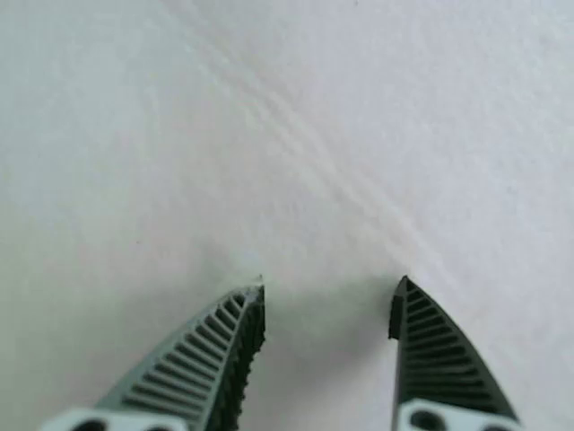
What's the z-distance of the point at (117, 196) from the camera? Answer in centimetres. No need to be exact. 15 cm.
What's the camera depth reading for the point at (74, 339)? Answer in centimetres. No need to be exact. 15 cm.
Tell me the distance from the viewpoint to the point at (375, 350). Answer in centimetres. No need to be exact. 14 cm.
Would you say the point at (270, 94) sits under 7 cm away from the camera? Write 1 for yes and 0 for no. 0
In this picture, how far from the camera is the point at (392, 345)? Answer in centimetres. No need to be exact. 14 cm.
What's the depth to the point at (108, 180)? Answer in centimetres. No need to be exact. 15 cm.
